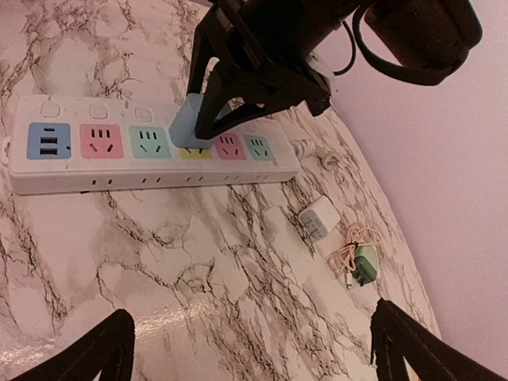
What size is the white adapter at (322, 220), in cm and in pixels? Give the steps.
Actual size ≈ 3.8 cm
Edge pixels: (310, 205), (330, 230)
Size in the image = √((330 - 310)² + (230 - 205)²) = 32 px
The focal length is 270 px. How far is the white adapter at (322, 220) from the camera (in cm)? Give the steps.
Depth = focal length × actual size / size in the image = 270 × 3.8 / 32 = 32.1 cm
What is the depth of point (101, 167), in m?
0.178
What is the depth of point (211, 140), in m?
0.247
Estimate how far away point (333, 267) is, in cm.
32.2
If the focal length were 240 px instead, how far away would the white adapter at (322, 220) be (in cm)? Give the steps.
Depth = focal length × actual size / size in the image = 240 × 3.8 / 32 = 28.5 cm
